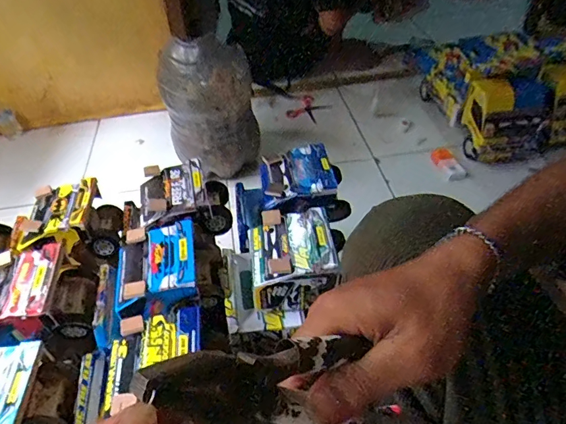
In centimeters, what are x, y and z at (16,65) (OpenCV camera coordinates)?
(-76.4, -42.0, 116.9)

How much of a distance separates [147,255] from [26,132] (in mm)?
1037

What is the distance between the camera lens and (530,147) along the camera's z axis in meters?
1.07

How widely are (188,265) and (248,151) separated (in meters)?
0.63

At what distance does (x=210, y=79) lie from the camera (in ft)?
2.97

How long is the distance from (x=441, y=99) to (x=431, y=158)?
173 millimetres

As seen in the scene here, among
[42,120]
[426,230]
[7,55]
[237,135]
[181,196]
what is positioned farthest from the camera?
[42,120]

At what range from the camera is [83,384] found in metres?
0.45

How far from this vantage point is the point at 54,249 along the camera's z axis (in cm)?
51.6

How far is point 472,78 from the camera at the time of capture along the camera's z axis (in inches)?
41.80

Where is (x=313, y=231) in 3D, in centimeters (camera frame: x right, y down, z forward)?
(3.7, 2.4, 53.7)

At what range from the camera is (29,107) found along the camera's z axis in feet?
4.11

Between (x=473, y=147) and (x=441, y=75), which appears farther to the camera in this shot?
(x=441, y=75)

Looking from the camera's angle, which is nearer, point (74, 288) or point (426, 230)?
point (426, 230)

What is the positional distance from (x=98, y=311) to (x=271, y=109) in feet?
3.02

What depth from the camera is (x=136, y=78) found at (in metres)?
1.24

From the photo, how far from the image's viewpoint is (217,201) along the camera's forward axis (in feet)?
2.15

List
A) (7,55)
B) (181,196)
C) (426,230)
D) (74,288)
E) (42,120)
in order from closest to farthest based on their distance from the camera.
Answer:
1. (426,230)
2. (74,288)
3. (181,196)
4. (7,55)
5. (42,120)

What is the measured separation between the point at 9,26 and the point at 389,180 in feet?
3.56

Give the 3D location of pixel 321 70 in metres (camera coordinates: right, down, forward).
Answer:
(0.120, -0.446, 1.363)

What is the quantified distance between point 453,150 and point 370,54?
1.356 ft

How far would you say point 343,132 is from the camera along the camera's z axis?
1.26m

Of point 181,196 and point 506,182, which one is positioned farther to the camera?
point 506,182
